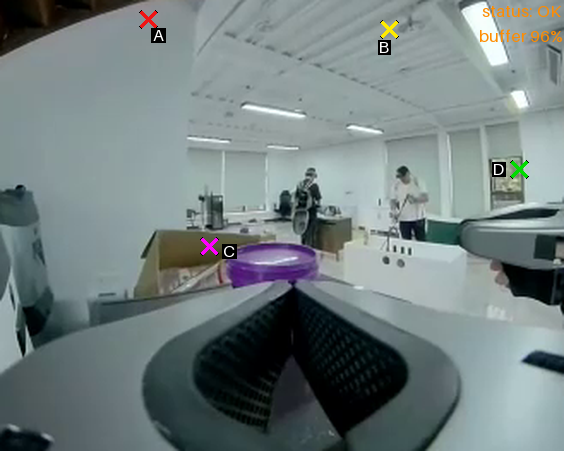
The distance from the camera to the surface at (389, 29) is one hundred eighty-five centimetres.
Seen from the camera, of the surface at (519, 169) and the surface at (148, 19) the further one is the surface at (519, 169).
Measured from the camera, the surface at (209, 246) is one hundred twenty-six centimetres away.
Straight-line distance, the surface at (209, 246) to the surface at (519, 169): five hundred eighty-eight centimetres.
